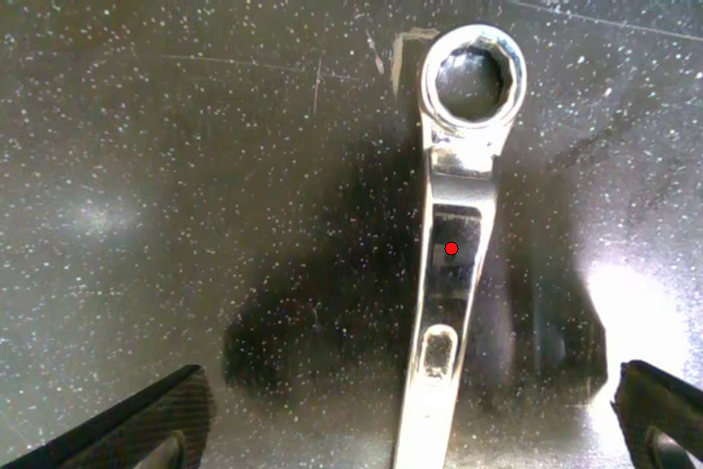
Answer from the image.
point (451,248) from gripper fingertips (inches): 1.4
